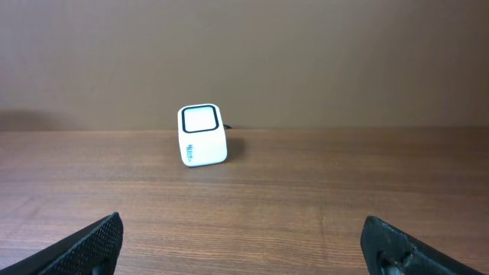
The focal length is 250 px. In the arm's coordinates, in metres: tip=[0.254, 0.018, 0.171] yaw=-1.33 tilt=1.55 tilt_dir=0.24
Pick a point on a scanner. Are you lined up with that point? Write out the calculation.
Scanner: at (202, 136)
Spot straight below the gripper: below the picture
Gap right in the picture: about -0.082 m
Gap up in the picture: about 0.354 m
Picture right, in the arm's axes = (cos(yaw), sin(yaw)) = (cos(-1.33), sin(-1.33)) = (0.238, -0.971)
Picture up, in the arm's axes = (-sin(yaw), cos(yaw)) = (0.971, 0.238)
Move = gap right * picture right + gap up * picture up = -0.082 * (0.238, -0.971) + 0.354 * (0.971, 0.238) = (0.324, 0.164) m
New position = tip + move = (0.254, 0.018) + (0.324, 0.164) = (0.578, 0.182) m
Distance to move = sqrt(0.324^2 + 0.164^2) = 0.363 m
Lined up (within 0.02 m)? 0.363 >= 0.02, so no
